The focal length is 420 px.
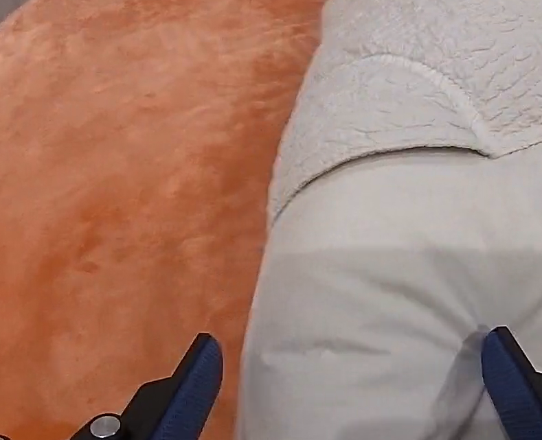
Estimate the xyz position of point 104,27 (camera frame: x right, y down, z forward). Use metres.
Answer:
(-0.181, -0.196, 0.387)

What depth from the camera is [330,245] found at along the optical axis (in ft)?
0.370

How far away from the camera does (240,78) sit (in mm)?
326

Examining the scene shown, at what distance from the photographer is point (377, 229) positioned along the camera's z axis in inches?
4.37

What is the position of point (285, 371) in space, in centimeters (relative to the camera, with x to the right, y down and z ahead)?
(0.3, 3.9, 10.6)

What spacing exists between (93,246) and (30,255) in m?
0.045

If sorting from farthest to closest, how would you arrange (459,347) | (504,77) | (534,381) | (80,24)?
1. (80,24)
2. (504,77)
3. (459,347)
4. (534,381)

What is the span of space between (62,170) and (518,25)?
0.283 meters

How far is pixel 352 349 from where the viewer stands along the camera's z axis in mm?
102

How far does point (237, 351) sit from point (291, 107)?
181 millimetres

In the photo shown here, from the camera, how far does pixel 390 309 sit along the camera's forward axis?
0.340ft

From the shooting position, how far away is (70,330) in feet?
0.680

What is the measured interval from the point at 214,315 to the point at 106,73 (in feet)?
0.801

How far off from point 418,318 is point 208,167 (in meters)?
0.194

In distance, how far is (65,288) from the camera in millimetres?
221

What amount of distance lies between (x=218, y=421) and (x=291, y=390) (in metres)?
0.096

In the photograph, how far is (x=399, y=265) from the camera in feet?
0.347

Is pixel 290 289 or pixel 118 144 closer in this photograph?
pixel 290 289

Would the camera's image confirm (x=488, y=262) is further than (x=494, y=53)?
No

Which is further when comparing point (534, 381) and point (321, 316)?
point (321, 316)

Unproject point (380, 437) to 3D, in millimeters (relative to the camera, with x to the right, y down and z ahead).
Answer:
(25, 53, 92)

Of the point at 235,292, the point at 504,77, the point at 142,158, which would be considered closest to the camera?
the point at 504,77

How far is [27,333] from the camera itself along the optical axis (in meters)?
0.205
